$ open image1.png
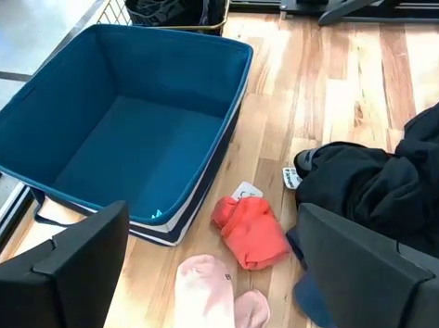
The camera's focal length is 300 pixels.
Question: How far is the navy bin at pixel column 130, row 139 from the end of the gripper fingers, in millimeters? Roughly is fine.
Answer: I estimate 432mm.

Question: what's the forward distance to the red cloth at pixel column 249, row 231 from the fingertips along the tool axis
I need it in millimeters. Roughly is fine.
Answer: Around 216mm to go.

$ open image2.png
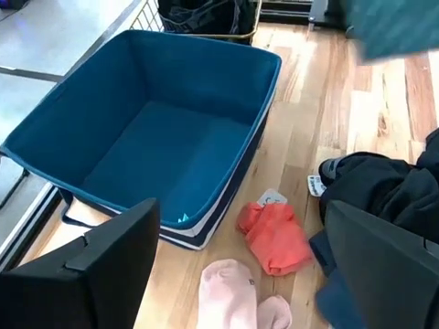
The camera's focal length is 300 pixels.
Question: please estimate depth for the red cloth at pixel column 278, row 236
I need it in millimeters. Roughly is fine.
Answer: Maybe 358mm.

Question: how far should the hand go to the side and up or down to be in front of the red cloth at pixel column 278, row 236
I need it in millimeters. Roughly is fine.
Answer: I'd say 63mm right and 146mm down.

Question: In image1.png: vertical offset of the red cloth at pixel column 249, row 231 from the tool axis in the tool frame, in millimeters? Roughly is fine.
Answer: I'd say 136mm down.

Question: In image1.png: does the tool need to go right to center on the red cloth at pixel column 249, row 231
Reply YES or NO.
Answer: YES.

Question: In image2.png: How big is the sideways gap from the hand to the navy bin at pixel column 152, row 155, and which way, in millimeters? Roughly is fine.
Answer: Approximately 122mm left.

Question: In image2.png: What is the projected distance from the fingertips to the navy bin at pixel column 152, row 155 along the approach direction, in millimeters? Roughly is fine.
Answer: 386mm more.

